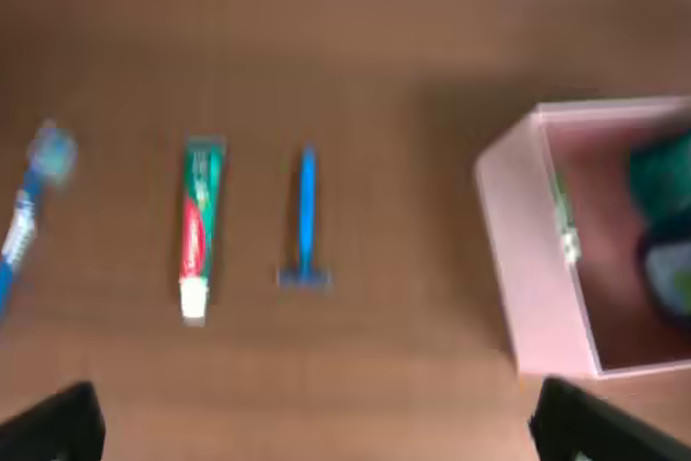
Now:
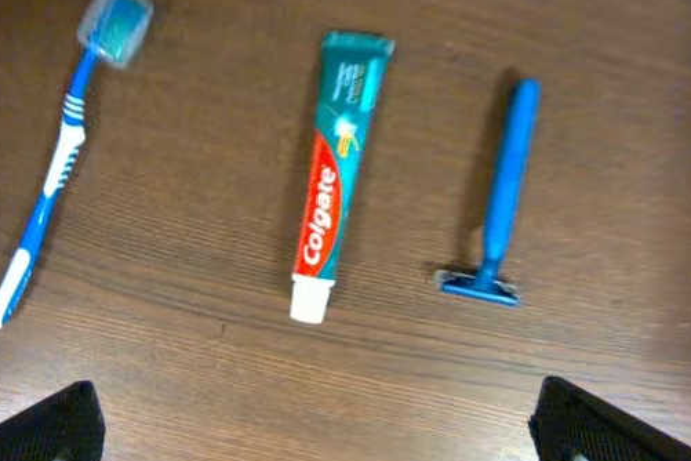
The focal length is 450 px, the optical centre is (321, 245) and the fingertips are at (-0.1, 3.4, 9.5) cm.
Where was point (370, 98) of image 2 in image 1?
[216, 173]
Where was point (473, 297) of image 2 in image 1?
[302, 285]
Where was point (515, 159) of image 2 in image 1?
[306, 193]
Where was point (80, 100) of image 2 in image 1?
[32, 200]
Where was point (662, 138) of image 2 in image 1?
[396, 171]
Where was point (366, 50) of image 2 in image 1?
[210, 144]
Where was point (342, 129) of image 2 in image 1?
[200, 194]
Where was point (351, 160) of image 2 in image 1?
[207, 209]
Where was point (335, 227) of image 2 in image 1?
[203, 248]
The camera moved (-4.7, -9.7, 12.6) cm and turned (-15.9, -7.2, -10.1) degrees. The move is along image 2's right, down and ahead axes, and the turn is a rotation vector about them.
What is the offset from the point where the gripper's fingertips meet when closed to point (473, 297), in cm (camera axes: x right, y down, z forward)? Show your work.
Match in image 1: (302, 285)
Lens distortion: small
Without the rotation = (302, 285) rotated by (15.9, 7.2, 10.1) degrees = (363, 160)
Disparity in y = 160 − 297 = -137 px
Pixels from centre = 160 − 245 = -85 px
Depth = (focal length × move down − pixels from centre × move ahead) / disparity = (450 × (-9.7) − (-85) × 12.6) / (-137) = (-4365 − (-1071)) / (-137) = -3294 / (-137) = 24.0 cm
Right of the camera = (x − centre x) × depth / focal length = (473 − 321) × 24.0 / 450 = 8.1 cm
Down from the camera = (y − centre y) × depth / focal length = (297 − 245) × 24.0 / 450 = 2.8 cm
From the fingertips = (right, down, depth) − fingertips = (8.1, 2.8, 24.0) − (-0.1, 3.4, 9.5) = (8.2, -0.6, 14.5) cm
Would the fingertips close on that exact spot? no
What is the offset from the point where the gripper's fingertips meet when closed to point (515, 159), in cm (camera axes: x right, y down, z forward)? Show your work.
Match in image 1: (306, 193)
Lens distortion: small
Without the rotation = (306, 193) rotated by (15.9, 7.2, 10.1) degrees = (386, 62)
Disparity in x = 386 − 515 = -129 px
Pixels from centre = 386 − 321 = 65 px
Depth = (focal length × move right − pixels from centre × move ahead) / disparity = (450 × (-4.7) − 65 × 12.6) / (-129) = (-2115 − 819) / (-129) = -2934 / (-129) = 22.7 cm
Right of the camera = (x − centre x) × depth / focal length = (515 − 321) × 22.7 / 450 = 9.8 cm
Down from the camera = (y − centre y) × depth / focal length = (159 − 245) × 22.7 / 450 = -4.3 cm
From the fingertips = (right, down, depth) − fingertips = (9.8, -4.3, 22.7) − (-0.1, 3.4, 9.5) = (9.9, -7.7, 13.2) cm
Would the fingertips close on that exact spot? no
